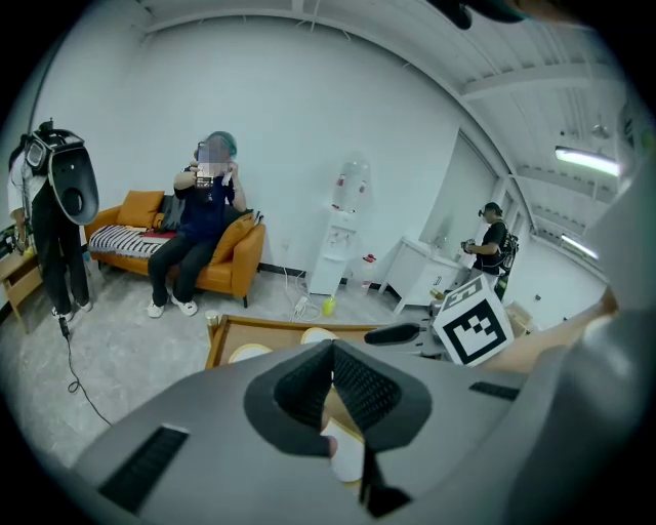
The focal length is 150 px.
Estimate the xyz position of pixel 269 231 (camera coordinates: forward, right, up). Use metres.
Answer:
(1.480, -0.597, 0.333)

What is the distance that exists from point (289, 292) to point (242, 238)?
0.722 metres

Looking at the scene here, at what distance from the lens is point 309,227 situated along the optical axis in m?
1.532

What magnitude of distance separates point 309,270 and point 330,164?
3.548ft

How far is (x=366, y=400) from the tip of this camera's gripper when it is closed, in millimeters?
50

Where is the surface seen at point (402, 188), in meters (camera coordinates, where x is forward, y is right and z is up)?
(1.484, 0.802, 0.827)

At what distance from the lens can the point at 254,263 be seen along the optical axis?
123.3cm

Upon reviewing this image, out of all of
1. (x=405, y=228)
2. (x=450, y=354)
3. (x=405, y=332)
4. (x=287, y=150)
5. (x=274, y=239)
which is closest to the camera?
(x=450, y=354)

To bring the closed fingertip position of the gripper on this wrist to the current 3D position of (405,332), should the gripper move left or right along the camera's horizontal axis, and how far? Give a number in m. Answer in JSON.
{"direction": "right", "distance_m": 0.110}

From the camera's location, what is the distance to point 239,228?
2.966 feet

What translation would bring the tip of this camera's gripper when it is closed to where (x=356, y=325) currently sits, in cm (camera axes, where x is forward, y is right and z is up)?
(28.5, 6.7, -11.2)

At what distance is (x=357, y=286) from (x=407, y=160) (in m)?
1.501

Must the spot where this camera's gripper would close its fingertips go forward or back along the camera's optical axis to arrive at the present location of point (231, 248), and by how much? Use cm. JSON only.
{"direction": "forward", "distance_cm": 79.5}

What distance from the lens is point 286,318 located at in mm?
1190

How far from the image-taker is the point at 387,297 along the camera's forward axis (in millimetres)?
1972

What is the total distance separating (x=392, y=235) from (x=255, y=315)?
163.5 centimetres

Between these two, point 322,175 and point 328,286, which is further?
point 328,286

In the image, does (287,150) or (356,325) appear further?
(287,150)

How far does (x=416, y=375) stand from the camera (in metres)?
0.060

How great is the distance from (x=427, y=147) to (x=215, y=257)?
7.452 ft

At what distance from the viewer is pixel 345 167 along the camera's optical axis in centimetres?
118.1

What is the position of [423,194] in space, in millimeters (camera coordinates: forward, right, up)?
(1550, 1117, 820)

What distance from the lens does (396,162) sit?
1346 mm

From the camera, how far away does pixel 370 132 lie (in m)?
1.179

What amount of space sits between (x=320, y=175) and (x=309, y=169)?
4.64 inches

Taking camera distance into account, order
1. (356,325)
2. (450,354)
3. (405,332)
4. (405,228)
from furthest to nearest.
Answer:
(405,228), (356,325), (405,332), (450,354)
